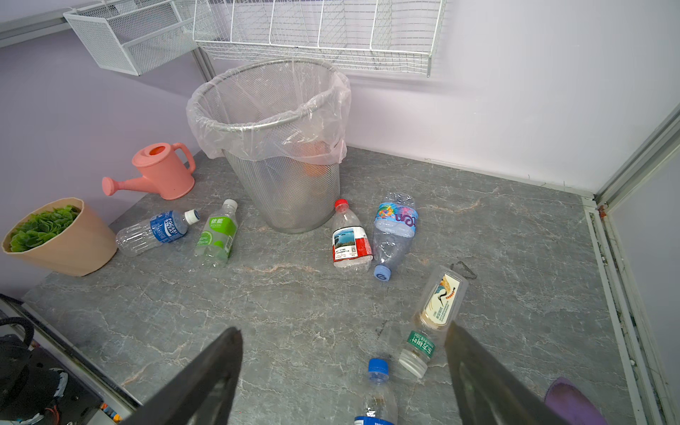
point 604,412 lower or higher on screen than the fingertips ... lower
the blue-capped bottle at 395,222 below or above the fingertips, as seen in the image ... above
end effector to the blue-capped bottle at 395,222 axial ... 37.9 centimeters
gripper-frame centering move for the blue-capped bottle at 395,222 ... right by 11.1 centimeters and down by 16.6 centimeters
